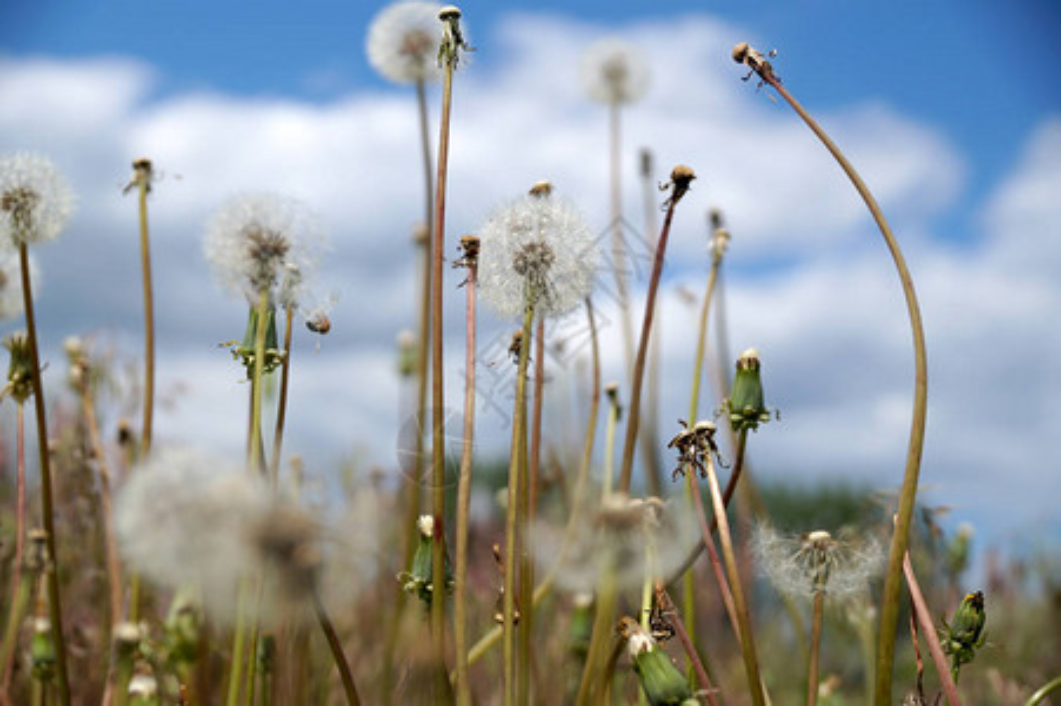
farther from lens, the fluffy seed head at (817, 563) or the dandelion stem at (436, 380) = The fluffy seed head
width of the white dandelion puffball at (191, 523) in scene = 4.4 cm
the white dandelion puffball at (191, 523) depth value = 41.9 cm
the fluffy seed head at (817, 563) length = 4.7 cm
